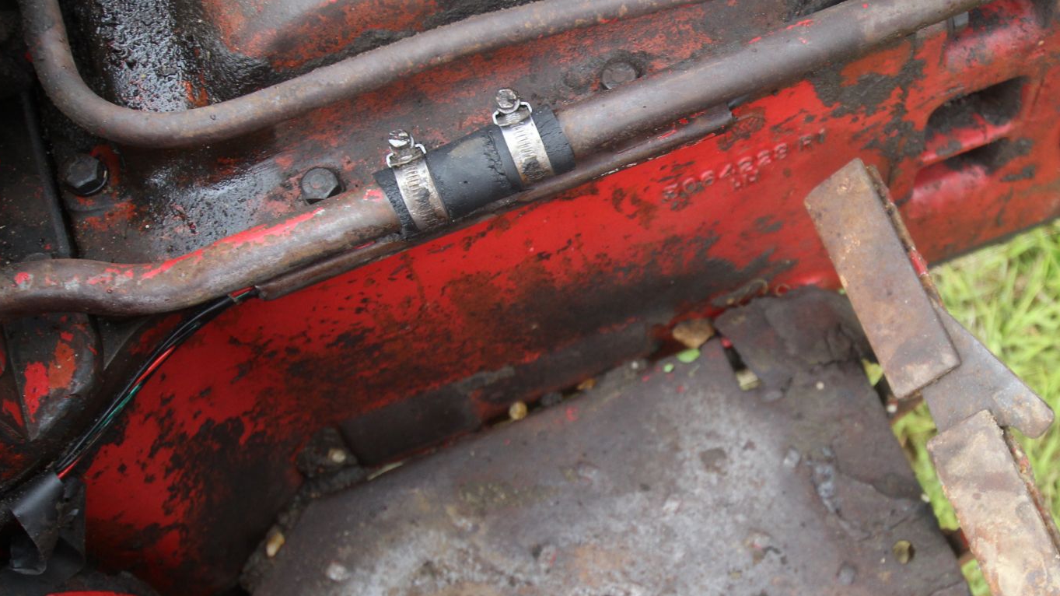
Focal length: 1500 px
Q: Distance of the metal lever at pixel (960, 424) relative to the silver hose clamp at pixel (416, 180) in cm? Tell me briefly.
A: Best guess: 26.0 cm.
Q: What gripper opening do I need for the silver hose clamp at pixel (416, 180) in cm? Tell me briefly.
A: 1.4 cm wide.
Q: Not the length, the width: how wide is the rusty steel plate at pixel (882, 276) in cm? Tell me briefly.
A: The rusty steel plate at pixel (882, 276): about 3.8 cm.
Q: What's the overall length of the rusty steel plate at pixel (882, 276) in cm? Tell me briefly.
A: Looks like 10.6 cm.
